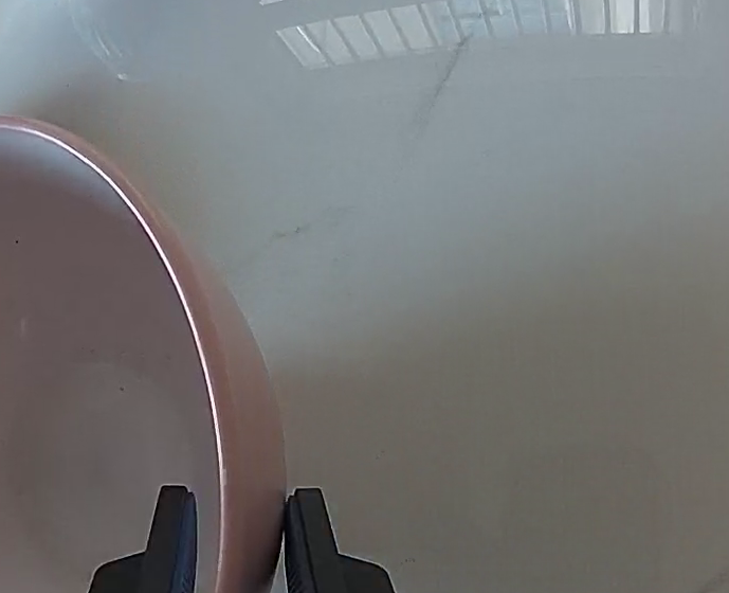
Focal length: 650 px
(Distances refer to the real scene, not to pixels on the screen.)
(1) Please estimate how far the spot at pixel (541, 516) lies from the spot at pixel (545, 579).
Solution: 16 mm
(2) Is distance camera to the spot at pixel (541, 516) smaller than 400 mm?
1) Yes
2) No
Solution: 1
(3) Tell me if the spot at pixel (374, 327) is beyond 90 mm from the camera.
1) Yes
2) No
Solution: 1
(4) Checking: how far is the spot at pixel (390, 367) from my camera right now?
1) 749 mm
2) 176 mm
3) 1543 mm
4) 363 mm
Solution: 2
